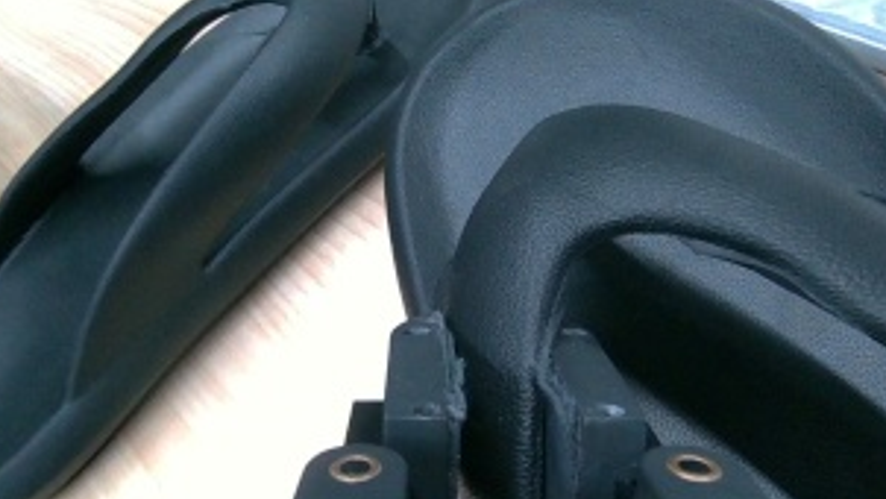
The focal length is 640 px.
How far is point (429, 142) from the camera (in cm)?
15.3
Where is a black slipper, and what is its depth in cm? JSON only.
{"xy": [171, 189], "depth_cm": 18.4}
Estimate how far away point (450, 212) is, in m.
0.144
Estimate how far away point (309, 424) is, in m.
0.200
